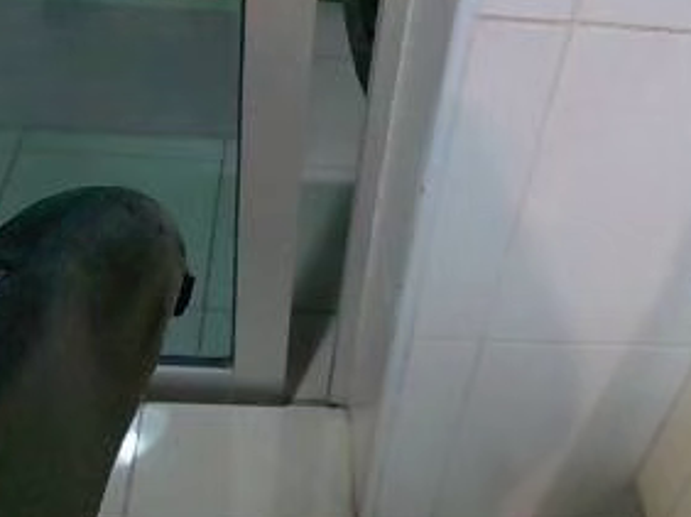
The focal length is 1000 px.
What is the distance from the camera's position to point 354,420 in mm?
912

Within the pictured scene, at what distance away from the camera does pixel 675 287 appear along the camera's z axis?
66.6cm

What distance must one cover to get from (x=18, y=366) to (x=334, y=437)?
34.71 inches

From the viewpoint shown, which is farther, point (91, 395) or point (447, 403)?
point (447, 403)

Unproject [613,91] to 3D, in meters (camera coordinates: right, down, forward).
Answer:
(0.149, -0.092, 0.539)

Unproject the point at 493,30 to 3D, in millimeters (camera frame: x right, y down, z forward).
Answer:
(78, -120, 512)

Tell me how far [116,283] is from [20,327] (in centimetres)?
1.8

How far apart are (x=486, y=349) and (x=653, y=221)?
0.182 m

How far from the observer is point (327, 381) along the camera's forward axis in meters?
0.965

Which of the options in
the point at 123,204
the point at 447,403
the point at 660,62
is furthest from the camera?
the point at 447,403

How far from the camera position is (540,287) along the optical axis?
2.213 feet

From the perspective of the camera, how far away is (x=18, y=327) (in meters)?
0.073

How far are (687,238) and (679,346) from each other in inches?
4.94

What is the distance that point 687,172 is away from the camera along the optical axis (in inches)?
22.99

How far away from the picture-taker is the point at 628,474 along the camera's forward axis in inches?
34.12

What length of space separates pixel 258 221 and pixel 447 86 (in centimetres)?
35.9

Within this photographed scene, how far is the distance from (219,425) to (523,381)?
30.7 cm

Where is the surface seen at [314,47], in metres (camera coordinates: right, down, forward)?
(-0.023, -0.157, 0.735)

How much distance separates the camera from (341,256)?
3.042ft

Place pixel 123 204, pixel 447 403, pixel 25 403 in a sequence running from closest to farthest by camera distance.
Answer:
pixel 25 403 < pixel 123 204 < pixel 447 403

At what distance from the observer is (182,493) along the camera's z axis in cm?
91.2

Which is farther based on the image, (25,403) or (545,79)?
(545,79)

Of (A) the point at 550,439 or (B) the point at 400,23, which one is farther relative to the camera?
(A) the point at 550,439
